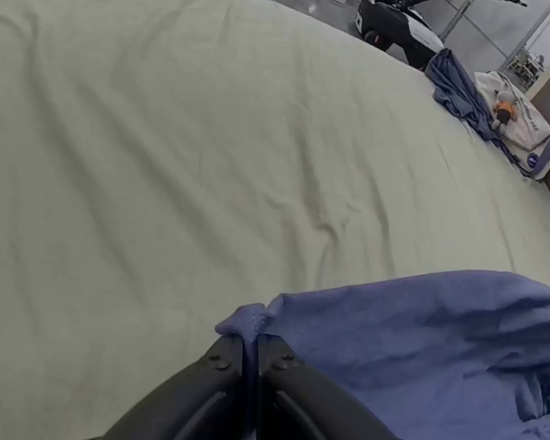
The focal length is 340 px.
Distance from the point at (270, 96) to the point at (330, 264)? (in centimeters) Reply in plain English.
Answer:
The distance is about 26.3 centimeters.
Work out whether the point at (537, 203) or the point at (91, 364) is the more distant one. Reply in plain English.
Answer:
The point at (537, 203) is deeper.
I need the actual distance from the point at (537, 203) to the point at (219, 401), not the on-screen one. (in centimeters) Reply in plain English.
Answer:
101.2 centimeters or so.
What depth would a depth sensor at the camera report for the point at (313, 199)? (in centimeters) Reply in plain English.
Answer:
I'd estimate 38.4 centimeters.
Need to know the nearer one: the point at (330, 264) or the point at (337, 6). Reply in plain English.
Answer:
Going with the point at (330, 264).
